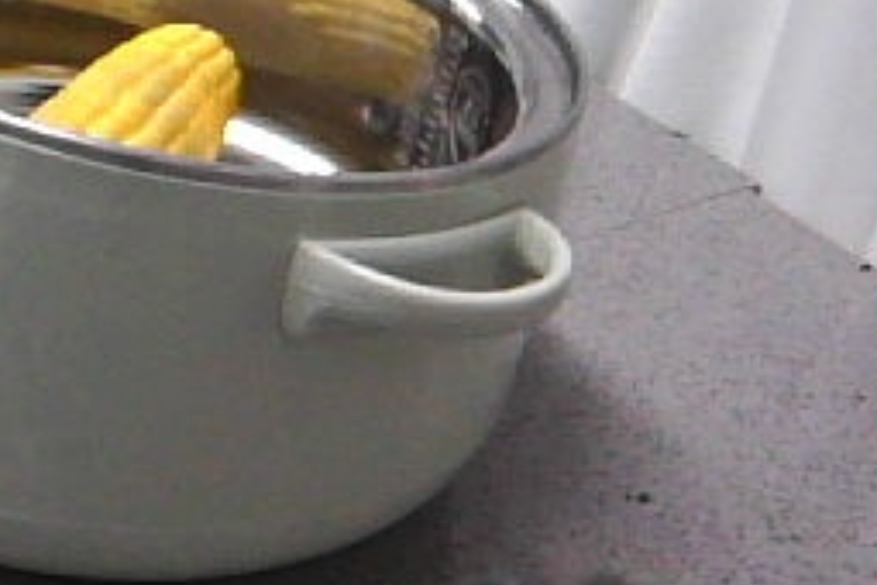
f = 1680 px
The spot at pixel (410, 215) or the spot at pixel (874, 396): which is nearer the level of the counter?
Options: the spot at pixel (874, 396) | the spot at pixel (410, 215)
the spot at pixel (874, 396)
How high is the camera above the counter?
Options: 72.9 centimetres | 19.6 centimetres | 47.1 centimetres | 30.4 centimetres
30.4 centimetres
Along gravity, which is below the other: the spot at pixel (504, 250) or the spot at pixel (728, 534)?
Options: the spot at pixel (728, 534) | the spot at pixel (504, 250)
the spot at pixel (728, 534)
